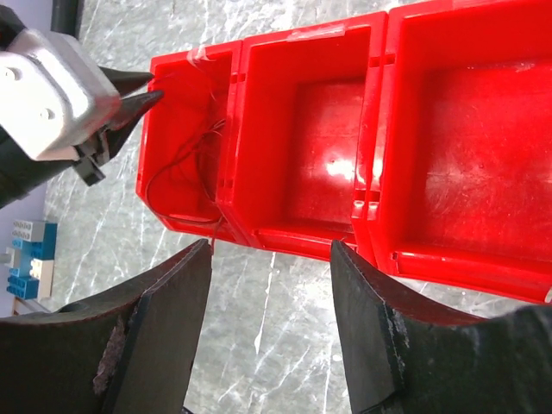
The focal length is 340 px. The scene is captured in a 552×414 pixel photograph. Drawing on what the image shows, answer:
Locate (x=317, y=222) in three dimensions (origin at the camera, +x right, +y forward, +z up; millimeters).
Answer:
(33, 322, -17)

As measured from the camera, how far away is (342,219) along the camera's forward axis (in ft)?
1.014

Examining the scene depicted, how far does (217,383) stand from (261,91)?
314 mm

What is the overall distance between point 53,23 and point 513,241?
2.363ft

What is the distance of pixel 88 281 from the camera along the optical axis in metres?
0.524

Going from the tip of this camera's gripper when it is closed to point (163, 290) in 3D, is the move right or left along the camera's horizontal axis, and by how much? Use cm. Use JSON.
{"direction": "left", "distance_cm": 2.7}

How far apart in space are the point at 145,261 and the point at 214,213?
0.503 ft

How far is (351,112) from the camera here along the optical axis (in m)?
0.310

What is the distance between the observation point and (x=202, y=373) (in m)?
0.390

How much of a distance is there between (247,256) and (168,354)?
0.890 feet

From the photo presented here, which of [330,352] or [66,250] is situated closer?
[330,352]

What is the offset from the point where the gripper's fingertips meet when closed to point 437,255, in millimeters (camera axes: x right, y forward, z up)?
(110, 80, -16)

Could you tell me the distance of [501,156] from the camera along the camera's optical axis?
247 millimetres

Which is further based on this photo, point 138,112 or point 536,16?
point 138,112

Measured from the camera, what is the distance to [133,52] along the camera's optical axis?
495 mm

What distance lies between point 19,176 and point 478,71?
329mm

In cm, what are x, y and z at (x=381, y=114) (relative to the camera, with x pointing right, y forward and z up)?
(6.4, 21.8, 5.9)

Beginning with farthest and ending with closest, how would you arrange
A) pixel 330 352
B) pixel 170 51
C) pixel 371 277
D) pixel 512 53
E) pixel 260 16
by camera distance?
pixel 170 51
pixel 260 16
pixel 330 352
pixel 512 53
pixel 371 277

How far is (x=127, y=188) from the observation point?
0.484 meters

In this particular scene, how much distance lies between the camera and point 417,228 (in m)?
0.274

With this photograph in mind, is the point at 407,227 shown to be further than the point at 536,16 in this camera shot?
Yes

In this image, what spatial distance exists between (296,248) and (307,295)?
0.060 metres

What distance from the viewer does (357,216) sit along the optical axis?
223 mm

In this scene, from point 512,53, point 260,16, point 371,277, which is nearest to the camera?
point 371,277

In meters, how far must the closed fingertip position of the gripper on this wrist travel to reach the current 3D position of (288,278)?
0.196

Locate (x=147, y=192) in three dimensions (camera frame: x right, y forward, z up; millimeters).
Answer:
(-139, 349, 13)

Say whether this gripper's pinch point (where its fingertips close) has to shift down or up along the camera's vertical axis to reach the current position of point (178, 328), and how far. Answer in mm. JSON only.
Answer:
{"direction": "down", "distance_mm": 18}
